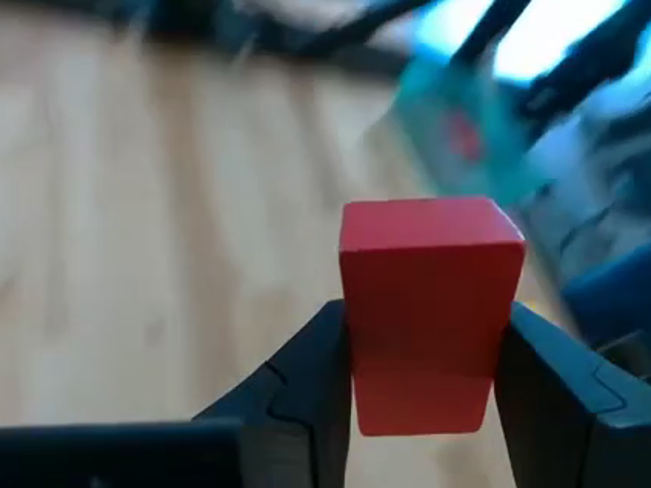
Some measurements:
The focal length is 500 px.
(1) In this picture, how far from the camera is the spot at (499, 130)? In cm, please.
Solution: Approximately 61.5 cm.
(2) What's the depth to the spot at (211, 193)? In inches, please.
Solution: Approximately 17.1 in.
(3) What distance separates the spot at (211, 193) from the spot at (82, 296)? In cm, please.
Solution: Approximately 13.6 cm.
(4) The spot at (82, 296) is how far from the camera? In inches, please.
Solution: Approximately 13.5 in.
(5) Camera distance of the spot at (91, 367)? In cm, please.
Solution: Approximately 32.0 cm.
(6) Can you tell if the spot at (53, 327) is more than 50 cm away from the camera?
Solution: No.
